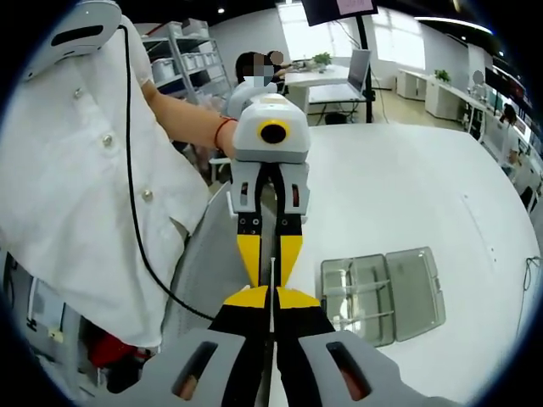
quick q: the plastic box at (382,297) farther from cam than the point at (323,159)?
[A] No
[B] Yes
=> [A]
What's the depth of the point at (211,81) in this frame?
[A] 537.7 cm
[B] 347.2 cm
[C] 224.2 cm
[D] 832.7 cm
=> [C]
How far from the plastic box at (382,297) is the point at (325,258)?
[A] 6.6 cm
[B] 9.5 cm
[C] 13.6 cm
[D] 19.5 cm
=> [C]
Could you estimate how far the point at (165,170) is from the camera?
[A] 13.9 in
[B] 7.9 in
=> [B]
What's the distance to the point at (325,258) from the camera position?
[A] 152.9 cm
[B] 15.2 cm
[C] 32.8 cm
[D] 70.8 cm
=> [C]
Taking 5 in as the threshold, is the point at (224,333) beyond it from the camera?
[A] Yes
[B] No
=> [B]
